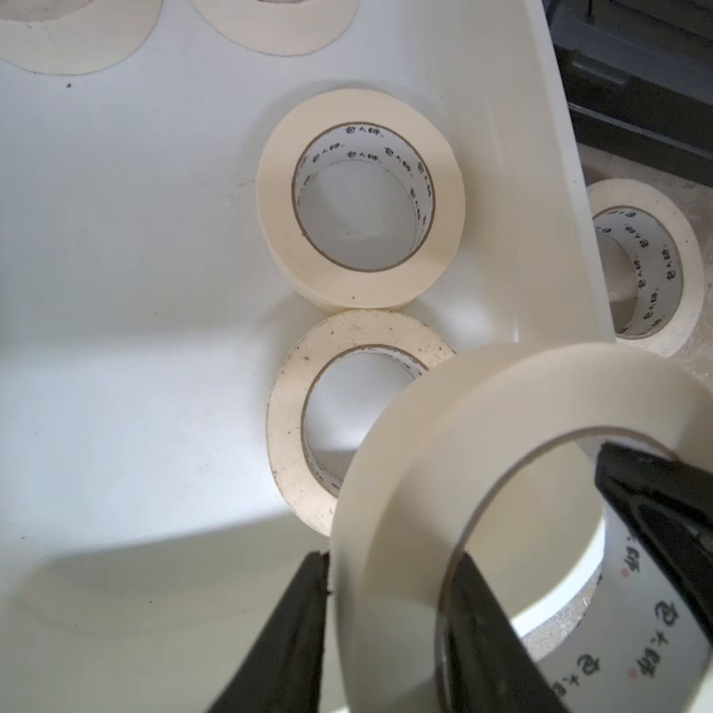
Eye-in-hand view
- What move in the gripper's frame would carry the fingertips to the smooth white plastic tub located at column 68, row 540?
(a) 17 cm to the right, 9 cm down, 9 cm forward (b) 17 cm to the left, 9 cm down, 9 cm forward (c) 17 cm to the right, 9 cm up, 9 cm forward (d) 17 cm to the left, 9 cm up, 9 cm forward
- (b)
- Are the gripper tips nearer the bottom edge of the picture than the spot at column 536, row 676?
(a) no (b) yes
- (a)
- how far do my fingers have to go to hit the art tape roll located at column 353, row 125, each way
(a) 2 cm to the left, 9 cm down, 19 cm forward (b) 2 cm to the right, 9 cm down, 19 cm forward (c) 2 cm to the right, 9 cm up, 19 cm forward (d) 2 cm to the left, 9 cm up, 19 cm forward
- (d)
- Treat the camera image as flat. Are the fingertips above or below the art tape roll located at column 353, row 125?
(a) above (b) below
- (b)
